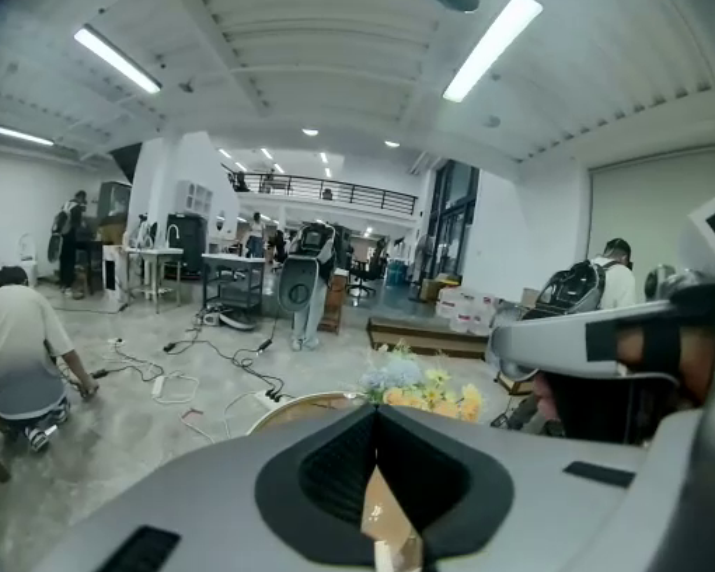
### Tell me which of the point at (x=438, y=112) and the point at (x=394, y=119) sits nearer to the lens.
The point at (x=438, y=112).

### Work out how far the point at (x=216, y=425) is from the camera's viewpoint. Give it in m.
0.8 m.

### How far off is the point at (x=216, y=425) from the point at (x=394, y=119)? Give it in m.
3.4 m.

